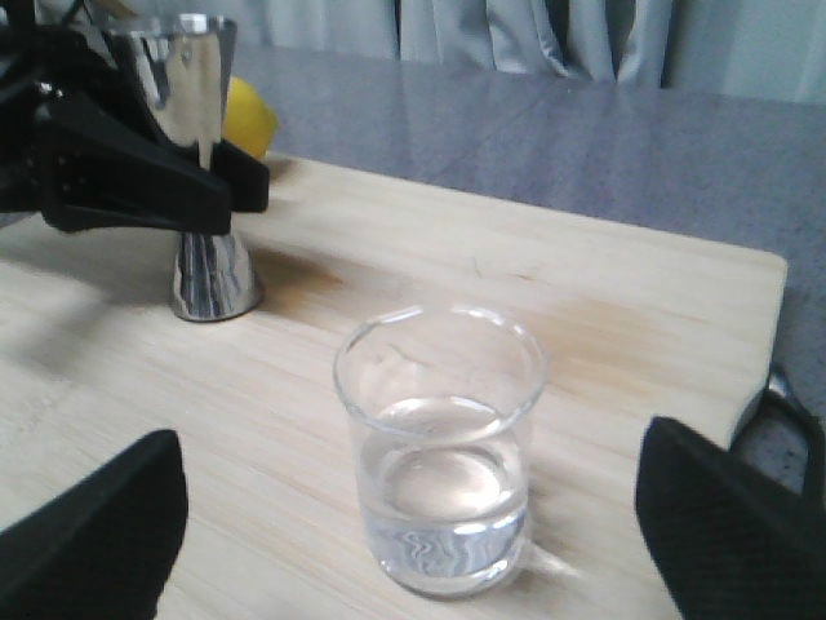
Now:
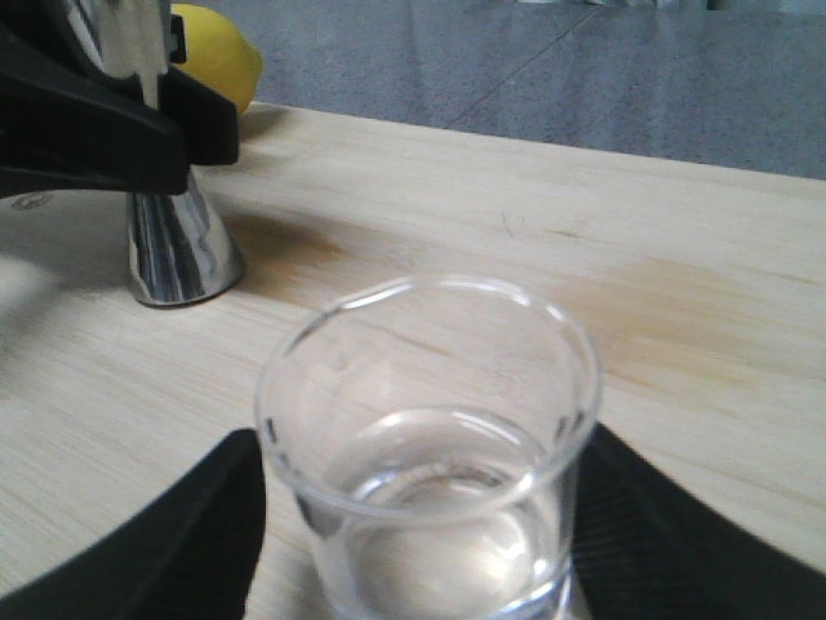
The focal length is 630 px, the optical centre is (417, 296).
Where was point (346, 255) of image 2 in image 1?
[346, 285]
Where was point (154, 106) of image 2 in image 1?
[206, 167]
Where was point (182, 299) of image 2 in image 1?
[214, 315]
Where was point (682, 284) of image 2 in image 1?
[608, 320]
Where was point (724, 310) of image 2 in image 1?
[638, 340]
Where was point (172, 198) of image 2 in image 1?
[213, 236]
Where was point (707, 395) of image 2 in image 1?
[617, 401]
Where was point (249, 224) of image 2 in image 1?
[266, 257]
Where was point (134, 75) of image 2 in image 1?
[195, 144]
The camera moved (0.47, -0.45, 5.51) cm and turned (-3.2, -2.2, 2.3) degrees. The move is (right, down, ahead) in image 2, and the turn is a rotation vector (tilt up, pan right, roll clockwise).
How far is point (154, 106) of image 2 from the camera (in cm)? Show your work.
In image 1: (206, 167)
Lens distortion: small
Corrected for the turn = (206, 167) rotated by (3.2, 2.2, -2.3) degrees = (224, 140)
Disparity in x = 224 − 154 = 70 px
Pixels from centre = 224 − 417 = -193 px
Depth = (focal length × move right − pixels from centre × move ahead) ÷ disparity = (630 × 0.47 − (-193) × 5.51) ÷ 70 = (296.1 − (-1063.43)) ÷ 70 = 1359.53 ÷ 70 = 19.4 cm
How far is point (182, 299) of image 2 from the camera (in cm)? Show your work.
In image 1: (214, 315)
Lens distortion: small
Corrected for the turn = (214, 315) rotated by (3.2, 2.2, -2.3) degrees = (241, 287)
Disparity in x = 241 − 182 = 59 px
Pixels from centre = 241 − 417 = -176 px
Depth = (focal length × move right − pixels from centre × move ahead) ÷ disparity = (630 × 0.47 − (-176) × 5.51) ÷ 59 = (296.1 − (-969.76)) ÷ 59 = 1265.86 ÷ 59 = 21.5 cm
